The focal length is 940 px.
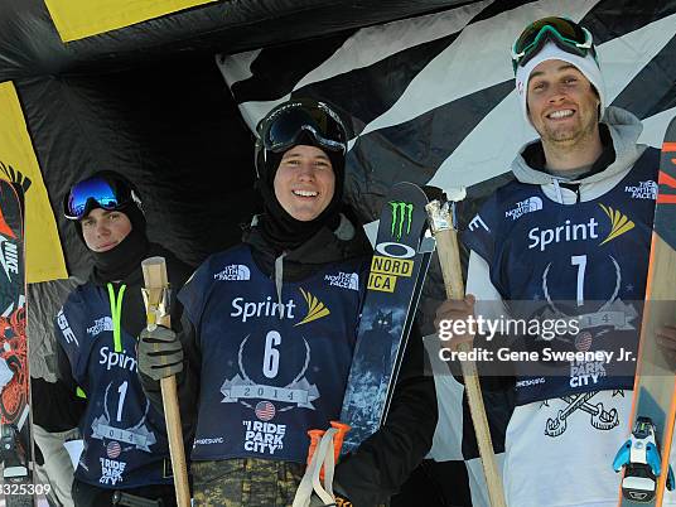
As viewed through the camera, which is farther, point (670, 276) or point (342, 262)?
point (342, 262)

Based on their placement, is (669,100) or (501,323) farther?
(669,100)

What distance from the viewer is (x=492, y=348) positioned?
2335 millimetres

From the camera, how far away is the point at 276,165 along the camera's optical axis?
8.44 ft

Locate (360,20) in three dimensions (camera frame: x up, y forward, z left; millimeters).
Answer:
(773, 3126, -73)

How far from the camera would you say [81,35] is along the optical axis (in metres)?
3.32

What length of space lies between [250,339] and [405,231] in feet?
1.70

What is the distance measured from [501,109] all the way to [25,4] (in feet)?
5.62

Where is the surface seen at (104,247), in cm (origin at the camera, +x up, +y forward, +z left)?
(2, 308, 76)

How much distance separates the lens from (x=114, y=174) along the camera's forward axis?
3170mm

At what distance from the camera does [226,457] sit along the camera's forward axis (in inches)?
95.9

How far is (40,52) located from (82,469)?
1524mm

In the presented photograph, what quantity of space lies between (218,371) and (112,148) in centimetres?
154

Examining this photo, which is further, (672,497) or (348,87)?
(348,87)

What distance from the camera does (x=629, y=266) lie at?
2197 mm

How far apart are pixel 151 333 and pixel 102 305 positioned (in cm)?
66

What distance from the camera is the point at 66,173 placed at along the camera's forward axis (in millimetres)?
3828

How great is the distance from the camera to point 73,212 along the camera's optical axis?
312 centimetres

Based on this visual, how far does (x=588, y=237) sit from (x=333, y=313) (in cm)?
69

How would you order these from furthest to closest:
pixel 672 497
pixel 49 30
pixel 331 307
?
1. pixel 49 30
2. pixel 331 307
3. pixel 672 497

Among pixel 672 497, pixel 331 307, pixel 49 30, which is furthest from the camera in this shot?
pixel 49 30

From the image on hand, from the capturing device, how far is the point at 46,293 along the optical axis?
3.98 m

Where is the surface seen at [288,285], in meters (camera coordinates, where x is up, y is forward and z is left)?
(-0.09, 2.52, 0.13)
